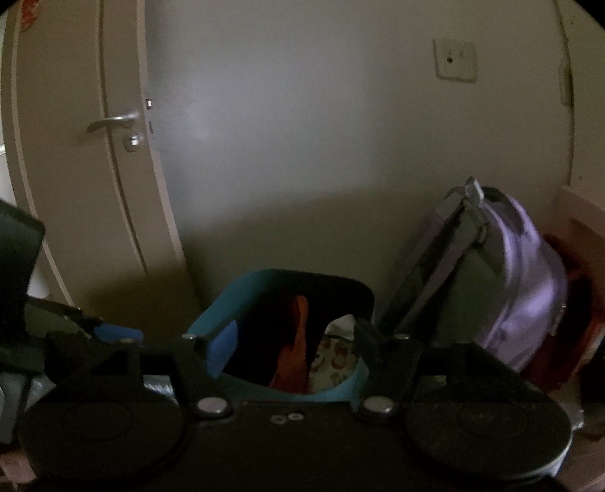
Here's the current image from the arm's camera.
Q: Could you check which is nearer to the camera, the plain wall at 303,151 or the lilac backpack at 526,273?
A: The lilac backpack
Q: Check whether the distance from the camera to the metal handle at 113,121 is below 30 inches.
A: Yes
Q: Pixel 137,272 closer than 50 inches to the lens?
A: Yes
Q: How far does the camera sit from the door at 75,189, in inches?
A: 24.1 inches
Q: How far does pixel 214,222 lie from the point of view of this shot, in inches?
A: 27.9 inches
